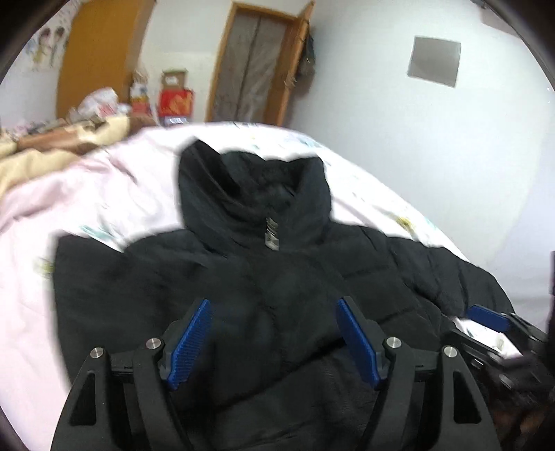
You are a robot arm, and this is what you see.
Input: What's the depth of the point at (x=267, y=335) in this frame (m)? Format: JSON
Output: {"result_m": 0.18}
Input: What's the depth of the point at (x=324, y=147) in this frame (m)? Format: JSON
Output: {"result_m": 0.85}
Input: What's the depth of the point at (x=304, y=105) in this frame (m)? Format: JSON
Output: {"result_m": 1.99}
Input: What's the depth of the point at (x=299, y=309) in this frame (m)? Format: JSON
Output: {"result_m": 0.21}
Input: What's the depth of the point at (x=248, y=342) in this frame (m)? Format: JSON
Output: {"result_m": 0.17}
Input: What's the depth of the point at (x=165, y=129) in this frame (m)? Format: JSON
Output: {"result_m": 0.75}
